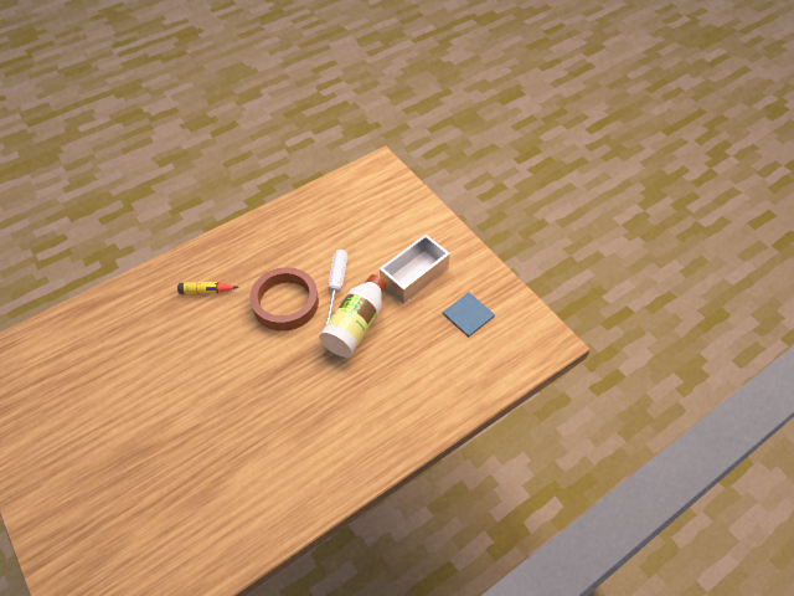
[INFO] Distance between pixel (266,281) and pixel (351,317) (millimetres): 160
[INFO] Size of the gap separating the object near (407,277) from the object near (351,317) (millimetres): 8
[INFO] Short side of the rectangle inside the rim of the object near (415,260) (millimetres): 44
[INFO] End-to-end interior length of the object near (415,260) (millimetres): 89
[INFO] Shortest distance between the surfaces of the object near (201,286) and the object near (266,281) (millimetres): 26
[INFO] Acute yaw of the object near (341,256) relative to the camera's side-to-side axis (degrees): 84
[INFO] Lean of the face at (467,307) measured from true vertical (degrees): 90
